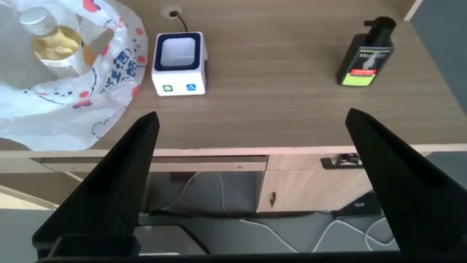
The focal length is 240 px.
With the gripper camera view in mind, would the black bottle be narrower than 10 centimetres? Answer: Yes.
Moving the black bottle horizontally to reach the scanner: right or left? Answer: Left.
